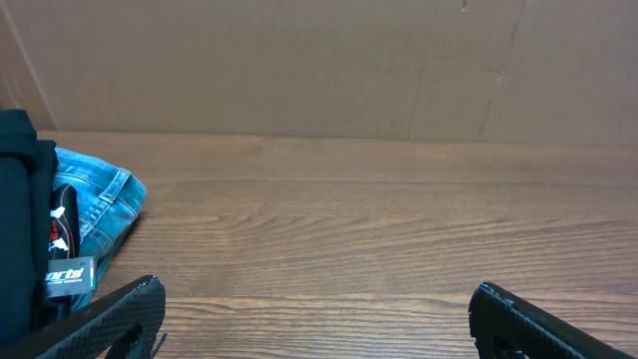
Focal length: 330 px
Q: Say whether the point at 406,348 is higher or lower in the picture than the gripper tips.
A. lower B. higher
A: A
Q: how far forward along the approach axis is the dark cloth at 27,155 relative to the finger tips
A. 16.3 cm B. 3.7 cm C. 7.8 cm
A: A
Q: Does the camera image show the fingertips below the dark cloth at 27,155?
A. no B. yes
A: B
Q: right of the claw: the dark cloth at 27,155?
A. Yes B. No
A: B
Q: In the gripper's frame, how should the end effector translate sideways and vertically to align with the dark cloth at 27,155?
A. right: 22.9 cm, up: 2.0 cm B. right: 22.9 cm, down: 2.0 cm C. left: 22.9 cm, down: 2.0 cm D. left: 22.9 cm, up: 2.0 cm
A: C
